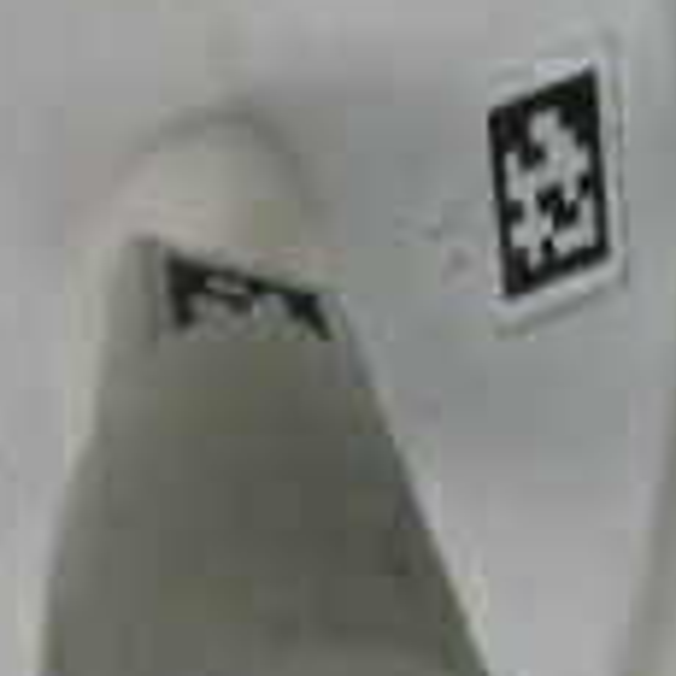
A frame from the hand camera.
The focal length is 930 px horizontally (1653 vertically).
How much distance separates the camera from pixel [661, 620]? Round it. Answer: 7 inches
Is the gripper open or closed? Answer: It isn't clear from this view whether the gripper is open or closed.
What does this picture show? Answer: A blurry close-up of a pale surface with a black-and-white square-patterned marker on it, and a large greyish tapered piece in front that partly covers a second marker.
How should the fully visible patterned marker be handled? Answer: Keep it flat, clean and uncovered.
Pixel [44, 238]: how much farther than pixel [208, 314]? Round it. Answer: 2 inches
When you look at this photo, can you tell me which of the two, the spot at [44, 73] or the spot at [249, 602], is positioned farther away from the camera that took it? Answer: the spot at [44, 73]
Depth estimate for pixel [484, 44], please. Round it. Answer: 6 inches
